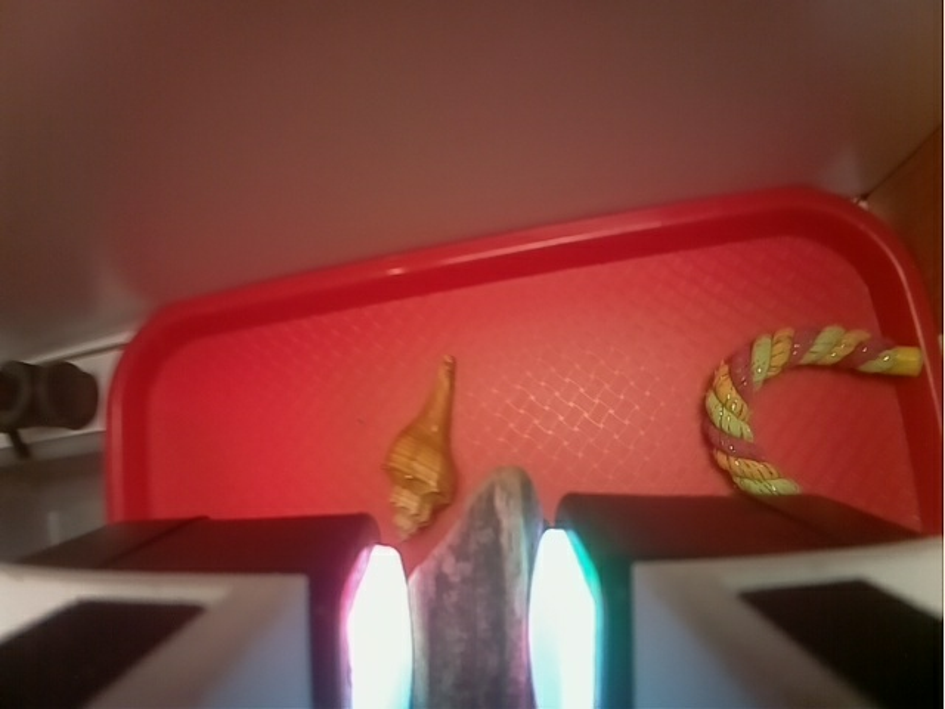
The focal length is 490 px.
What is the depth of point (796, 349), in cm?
20.2
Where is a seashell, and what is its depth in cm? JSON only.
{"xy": [425, 460], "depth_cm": 21.3}
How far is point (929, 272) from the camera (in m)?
0.192
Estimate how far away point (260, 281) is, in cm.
25.1
